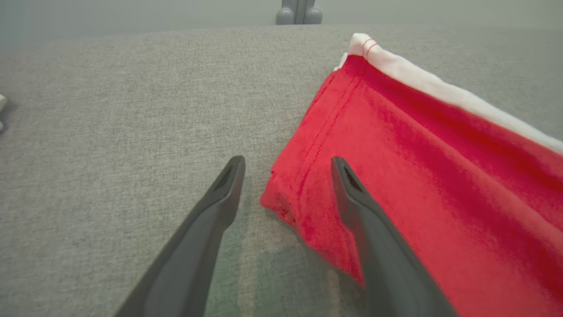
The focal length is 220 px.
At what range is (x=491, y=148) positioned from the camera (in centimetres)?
12.8

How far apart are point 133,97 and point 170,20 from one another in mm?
398

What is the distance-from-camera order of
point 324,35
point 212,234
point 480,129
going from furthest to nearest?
point 324,35
point 480,129
point 212,234

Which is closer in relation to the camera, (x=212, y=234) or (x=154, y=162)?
(x=212, y=234)

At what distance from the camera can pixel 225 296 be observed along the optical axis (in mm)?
94

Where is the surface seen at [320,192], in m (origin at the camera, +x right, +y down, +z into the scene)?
(0.022, 0.023, 0.117)

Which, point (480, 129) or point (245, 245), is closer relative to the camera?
point (245, 245)

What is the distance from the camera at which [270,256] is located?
103 millimetres

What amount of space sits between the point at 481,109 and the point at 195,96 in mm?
185

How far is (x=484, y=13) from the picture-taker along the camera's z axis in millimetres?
553

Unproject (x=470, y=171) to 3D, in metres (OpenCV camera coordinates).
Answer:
(0.109, 0.012, 0.120)

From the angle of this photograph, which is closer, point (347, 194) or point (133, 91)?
point (347, 194)

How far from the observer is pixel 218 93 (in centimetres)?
15.3

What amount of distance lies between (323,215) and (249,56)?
14.1 cm

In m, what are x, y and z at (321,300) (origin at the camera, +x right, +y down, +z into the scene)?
(0.018, 0.068, 0.096)

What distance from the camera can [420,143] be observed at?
0.133 metres

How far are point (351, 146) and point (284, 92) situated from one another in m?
0.063

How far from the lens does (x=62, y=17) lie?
389 mm

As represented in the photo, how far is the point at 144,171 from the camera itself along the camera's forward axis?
119 mm

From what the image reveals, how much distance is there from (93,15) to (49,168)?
460 mm

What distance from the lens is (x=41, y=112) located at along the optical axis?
13.4 cm

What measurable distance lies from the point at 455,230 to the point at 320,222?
0.072m

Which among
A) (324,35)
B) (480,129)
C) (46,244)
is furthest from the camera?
(324,35)
